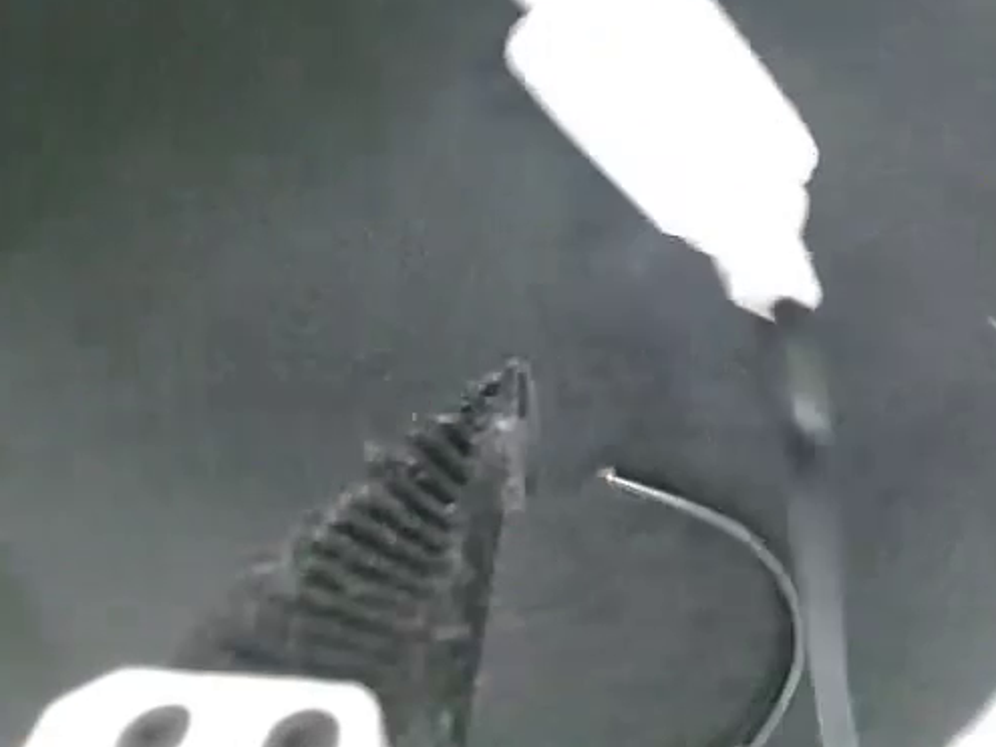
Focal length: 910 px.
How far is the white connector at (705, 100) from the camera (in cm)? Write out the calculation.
Physical size ≈ 3.7 cm
Edges: (613, 181), (757, 57)
Size in pixels = √((757 − 613)² + (181 − 57)²) = 190 px
Distance from the camera = focal length × physical size ÷ size in pixels = 910 × 3.7 ÷ 190 = 17.7 cm
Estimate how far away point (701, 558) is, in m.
0.235
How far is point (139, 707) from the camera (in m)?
0.072
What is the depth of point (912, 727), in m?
0.268
